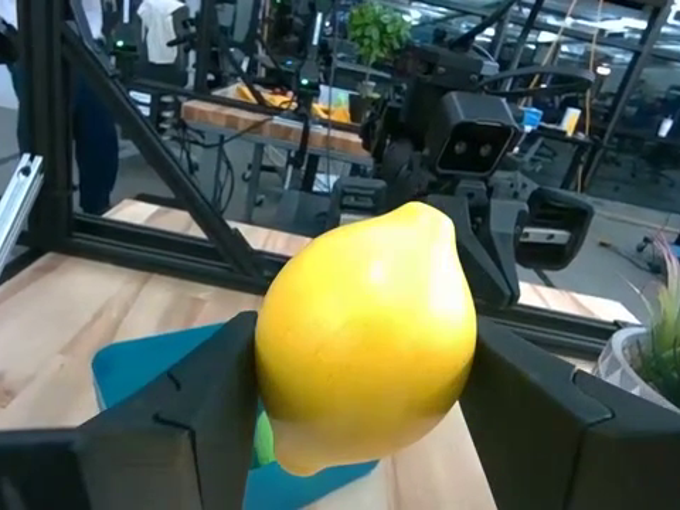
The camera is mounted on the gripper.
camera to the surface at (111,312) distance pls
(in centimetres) 42.1 centimetres.
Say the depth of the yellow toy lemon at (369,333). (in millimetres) 80 millimetres.
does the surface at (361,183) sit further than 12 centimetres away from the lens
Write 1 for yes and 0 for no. 1
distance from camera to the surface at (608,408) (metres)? 0.065 metres.
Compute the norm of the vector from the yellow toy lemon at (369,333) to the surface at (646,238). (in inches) 188.0 inches.
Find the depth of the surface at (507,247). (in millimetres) 289 millimetres.
